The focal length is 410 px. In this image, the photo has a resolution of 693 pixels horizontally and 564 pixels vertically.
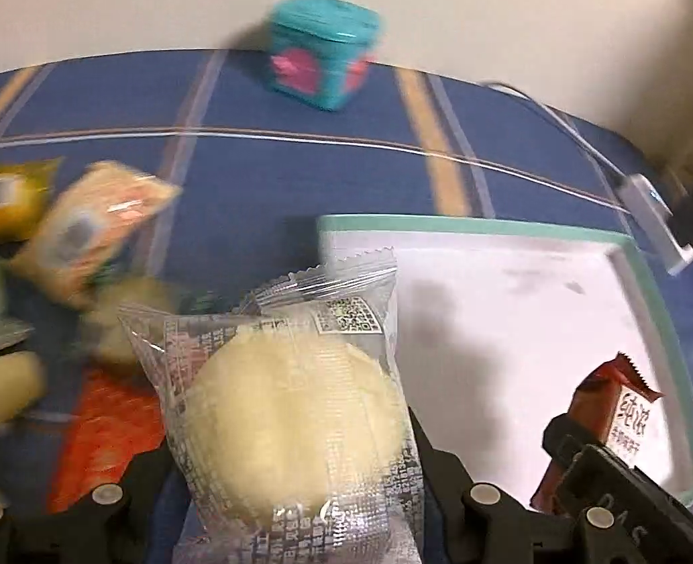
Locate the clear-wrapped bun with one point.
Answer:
(293, 420)

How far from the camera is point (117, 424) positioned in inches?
6.62

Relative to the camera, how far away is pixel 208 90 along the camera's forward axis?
1.085ft

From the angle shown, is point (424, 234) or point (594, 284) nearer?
point (424, 234)

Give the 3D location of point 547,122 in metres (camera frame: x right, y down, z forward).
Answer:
(0.252, -0.197, 0.440)

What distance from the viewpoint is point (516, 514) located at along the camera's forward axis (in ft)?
0.224

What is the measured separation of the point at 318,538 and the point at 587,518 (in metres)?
0.058

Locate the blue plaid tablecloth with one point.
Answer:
[266, 172]

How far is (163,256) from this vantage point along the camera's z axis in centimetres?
23.4

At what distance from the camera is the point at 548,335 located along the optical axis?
266mm

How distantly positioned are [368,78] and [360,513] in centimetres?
40.9

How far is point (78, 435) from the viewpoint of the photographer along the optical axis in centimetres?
16.1

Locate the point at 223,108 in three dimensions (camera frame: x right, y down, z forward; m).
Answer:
(-0.101, -0.150, 0.319)

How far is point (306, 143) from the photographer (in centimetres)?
31.2

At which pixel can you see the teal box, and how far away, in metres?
[323, 51], 0.293 metres

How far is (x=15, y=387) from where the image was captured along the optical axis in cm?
15.2

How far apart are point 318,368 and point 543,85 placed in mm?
522

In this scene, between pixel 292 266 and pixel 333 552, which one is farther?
pixel 292 266

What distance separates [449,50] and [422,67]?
0.127ft

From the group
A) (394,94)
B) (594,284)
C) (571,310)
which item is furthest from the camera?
(394,94)
